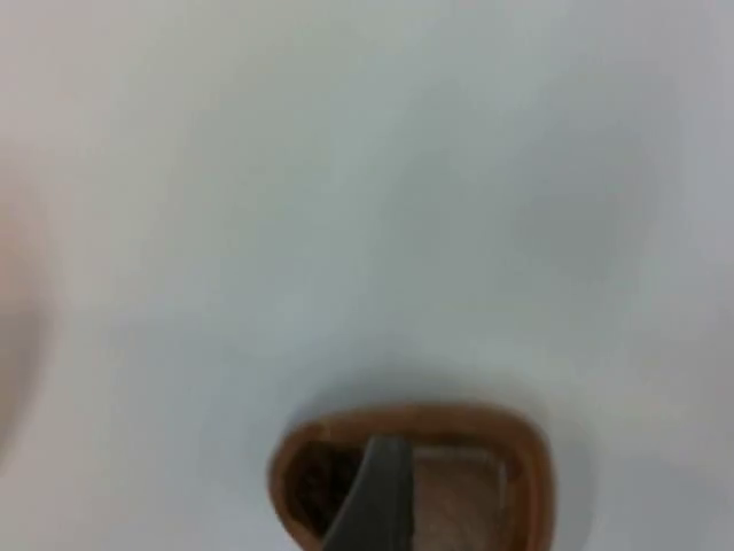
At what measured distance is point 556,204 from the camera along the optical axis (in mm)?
253

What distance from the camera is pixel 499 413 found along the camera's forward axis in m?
0.232

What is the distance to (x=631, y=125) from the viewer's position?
25.4cm

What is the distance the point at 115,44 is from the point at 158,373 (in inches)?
5.17

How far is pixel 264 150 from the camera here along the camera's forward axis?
26.7 cm

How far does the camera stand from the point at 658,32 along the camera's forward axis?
0.257 metres

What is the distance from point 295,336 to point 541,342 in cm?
8.9

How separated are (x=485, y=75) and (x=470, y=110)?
0.015 meters

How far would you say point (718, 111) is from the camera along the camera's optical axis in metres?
0.252

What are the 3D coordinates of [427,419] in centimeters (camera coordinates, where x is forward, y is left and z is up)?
(22.9, -2.0, -4.1)

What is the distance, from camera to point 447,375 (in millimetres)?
249

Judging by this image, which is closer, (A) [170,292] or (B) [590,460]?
(B) [590,460]

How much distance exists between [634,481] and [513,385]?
0.166 ft

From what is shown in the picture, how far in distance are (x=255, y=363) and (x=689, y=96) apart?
18.4 cm

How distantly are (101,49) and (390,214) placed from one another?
133mm

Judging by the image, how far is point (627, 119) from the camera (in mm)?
255

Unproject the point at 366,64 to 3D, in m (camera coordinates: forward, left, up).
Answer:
(0.267, 0.000, 0.088)

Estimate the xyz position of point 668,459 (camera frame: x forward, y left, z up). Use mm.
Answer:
(238, -102, -55)

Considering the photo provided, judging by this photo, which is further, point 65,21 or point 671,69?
point 65,21

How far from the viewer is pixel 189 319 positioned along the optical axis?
0.858 feet

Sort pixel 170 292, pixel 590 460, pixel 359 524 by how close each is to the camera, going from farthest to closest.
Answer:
1. pixel 170 292
2. pixel 590 460
3. pixel 359 524

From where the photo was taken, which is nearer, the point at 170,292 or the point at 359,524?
the point at 359,524

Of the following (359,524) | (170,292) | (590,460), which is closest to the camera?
(359,524)
